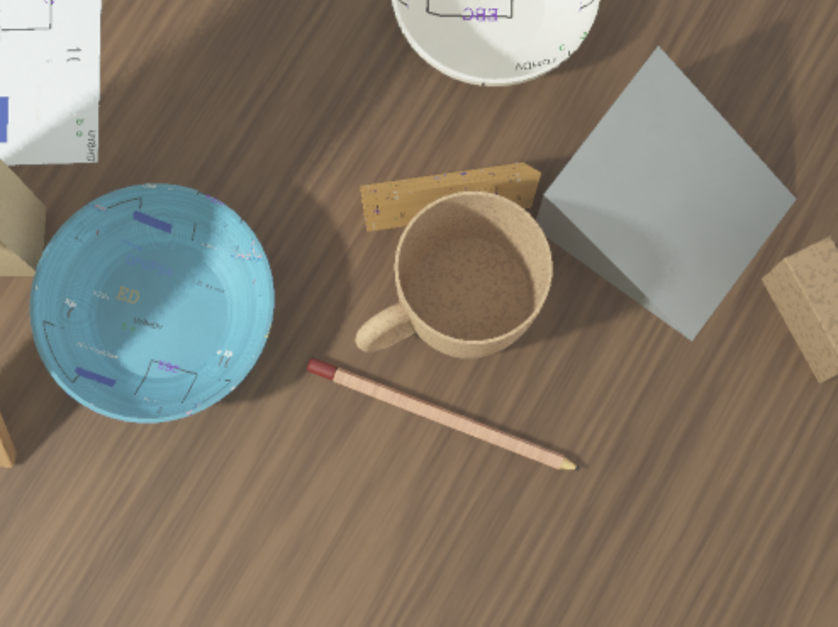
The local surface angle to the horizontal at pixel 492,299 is 0 deg.
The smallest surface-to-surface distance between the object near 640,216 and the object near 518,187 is 0.7 cm.
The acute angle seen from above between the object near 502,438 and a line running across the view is 21 deg.
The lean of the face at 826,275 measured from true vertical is 90 deg.
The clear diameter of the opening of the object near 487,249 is 7.1 cm.
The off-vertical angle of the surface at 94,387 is 41 deg.
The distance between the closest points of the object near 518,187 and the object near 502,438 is 7.4 cm.
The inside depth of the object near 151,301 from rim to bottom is 2.8 cm.
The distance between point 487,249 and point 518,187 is 4.4 cm.
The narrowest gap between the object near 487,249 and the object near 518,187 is 0.7 cm.
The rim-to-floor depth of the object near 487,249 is 6.4 cm.
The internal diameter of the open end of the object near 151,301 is 11.9 cm.
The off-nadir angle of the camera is 12 deg.
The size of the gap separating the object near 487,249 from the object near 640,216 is 1.5 cm.
